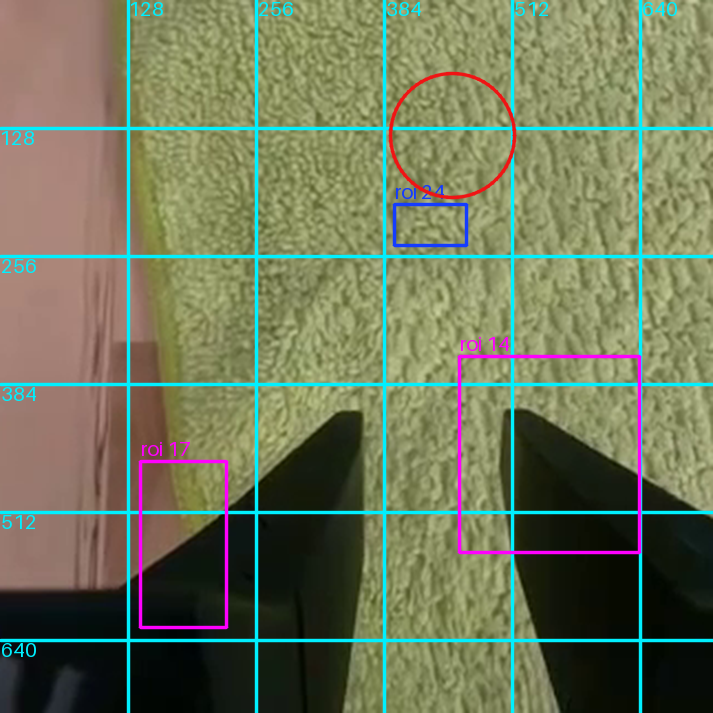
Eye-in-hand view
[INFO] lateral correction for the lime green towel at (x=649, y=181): right
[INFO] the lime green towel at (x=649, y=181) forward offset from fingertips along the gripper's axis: 5.6 cm
